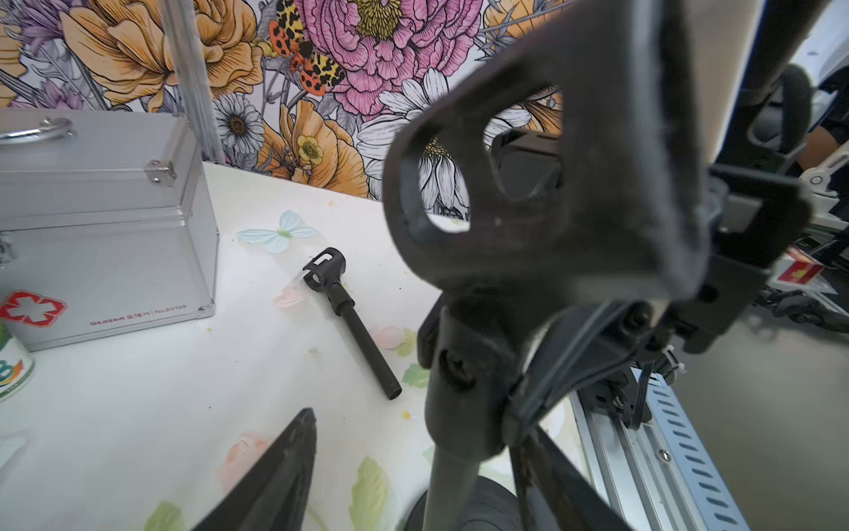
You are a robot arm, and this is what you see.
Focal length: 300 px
**How far in front of the end effector tip, along its axis, is the black tube at 390,386? (Unit: cm)**
14.5 centimeters.

**How far must the arm move sideways so the gripper is aligned with the black tube at 390,386? (Unit: cm)**
Left 2.5 centimeters.

